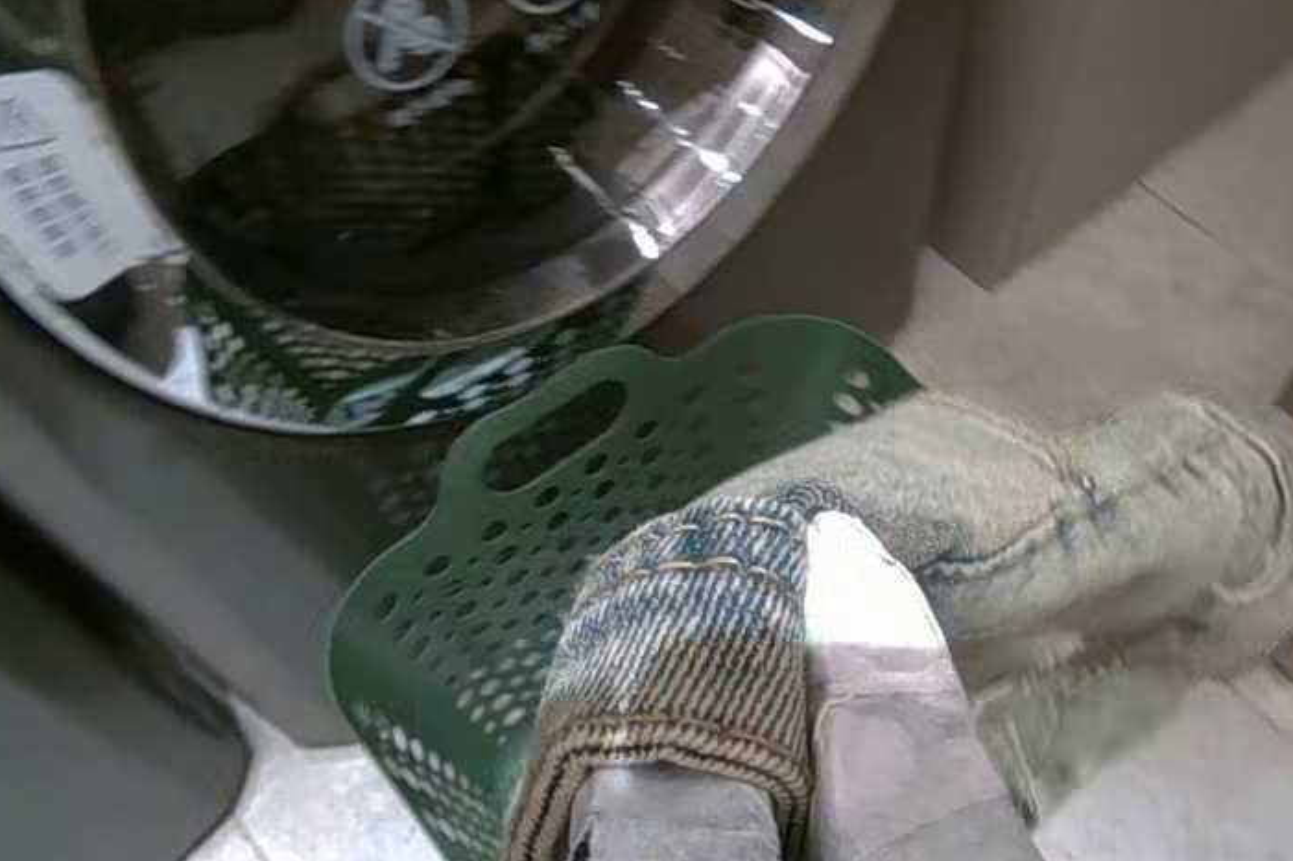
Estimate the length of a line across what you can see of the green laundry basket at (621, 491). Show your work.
Real size ≈ 36.3 cm
Endpoints: (388, 774), (766, 317)
Apparent size = √((766 − 388)² + (774 − 317)²) = 593 px
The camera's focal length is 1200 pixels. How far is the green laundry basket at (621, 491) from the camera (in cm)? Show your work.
Distance = focal length × real size ÷ apparent size = 1200 × 36.3 ÷ 593 = 73.5 cm
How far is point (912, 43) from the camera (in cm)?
78.7
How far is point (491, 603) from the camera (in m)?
0.79
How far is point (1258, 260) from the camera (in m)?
1.12
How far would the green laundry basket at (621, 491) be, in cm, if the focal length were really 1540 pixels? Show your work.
Distance = focal length × real size ÷ apparent size = 1540 × 36.3 ÷ 593 = 94.3 cm
